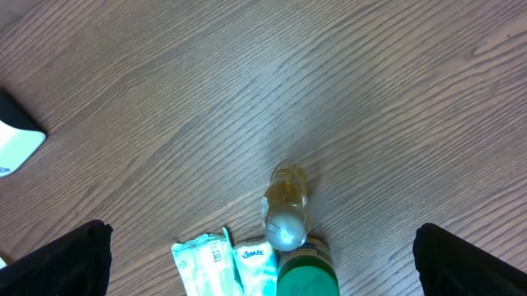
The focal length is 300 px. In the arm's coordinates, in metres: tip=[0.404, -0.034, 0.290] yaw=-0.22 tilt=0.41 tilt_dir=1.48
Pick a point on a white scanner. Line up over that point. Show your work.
White scanner: at (9, 137)
Spot straight below the gripper: (284, 149)
Gap right in the picture ≈ -0.340 m
Gap up in the picture ≈ 0.015 m
Picture right, in the arm's axes = (cos(yaw), sin(yaw)) = (cos(-0.22), sin(-0.22)) = (0.976, -0.218)
Picture up, in the arm's axes = (-sin(yaw), cos(yaw)) = (0.218, 0.976)
Move = gap right · picture right + gap up · picture up = -0.340 · (0.976, -0.218) + 0.015 · (0.218, 0.976) = (-0.329, 0.089) m
New position = tip + move = (0.404, -0.034) + (-0.329, 0.089) = (0.075, 0.055) m
Length of the move = √((-0.329)² + 0.089²) = 0.341 m
Lined up to begin with (within 0.02 m)? 0.341 ≥ 0.02, so no
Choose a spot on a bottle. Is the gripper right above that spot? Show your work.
Bottle: at (286, 218)
Spot straight below the gripper: (284, 149)
Gap right in the picture ≈ 0.004 m
Gap up in the picture ≈ -0.037 m
Picture right, in the arm's axes = (cos(yaw), sin(yaw)) = (cos(-0.22), sin(-0.22)) = (0.976, -0.218)
Picture up, in the arm's axes = (-sin(yaw), cos(yaw)) = (0.218, 0.976)
Move = gap right · picture right + gap up · picture up = 0.004 · (0.976, -0.218) + (-0.037) · (0.218, 0.976) = (-0.004, -0.037) m
New position = tip + move = (0.404, -0.034) + (-0.004, -0.037) = (0.400, -0.071) m
Length of the move = √((-0.004)² + (-0.037)²) = 0.037 m
Lined up (within 0.02 m)? 0.037 ≥ 0.02, so no
